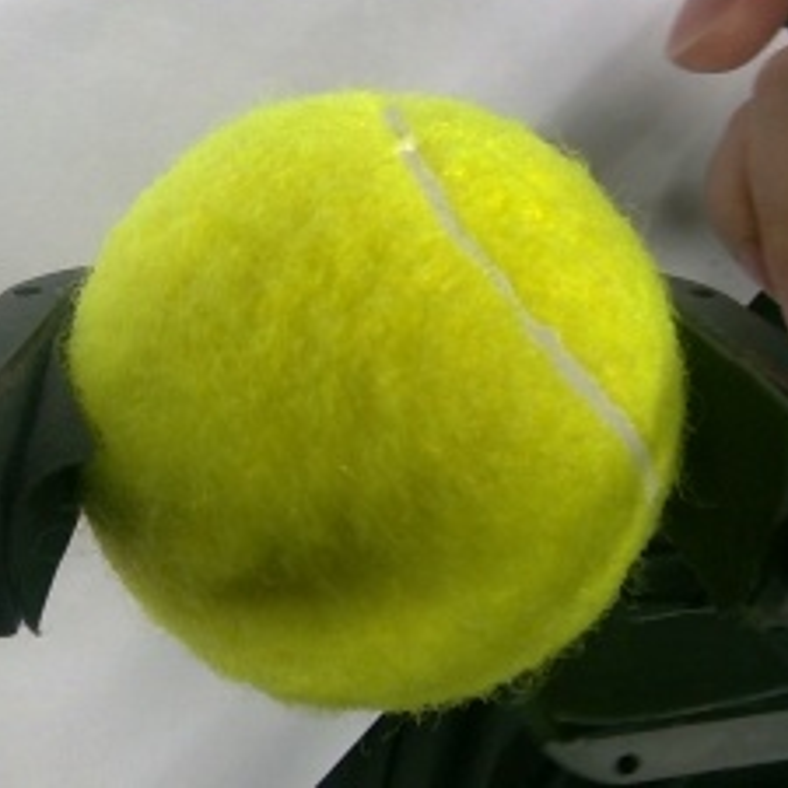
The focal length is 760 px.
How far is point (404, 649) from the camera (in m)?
0.062
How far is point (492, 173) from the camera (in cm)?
6.2
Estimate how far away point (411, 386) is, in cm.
5.6
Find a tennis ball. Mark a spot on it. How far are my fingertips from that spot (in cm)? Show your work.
Where the fingertips would meet: pixel (356, 335), depth ≈ 10.8 cm
Tennis ball: pixel (376, 369), depth ≈ 5.6 cm
Forward = object depth - fingertip depth = 5.6 - 10.8 = -5.2 cm
Right of the fingertips ≈ -0.1 cm
Down from the fingertips ≈ 0.5 cm
Total distance = √(forward² + right² + down²) = √((-5.2)² + (-0.1)² + 0.5²) = 5.2 cm
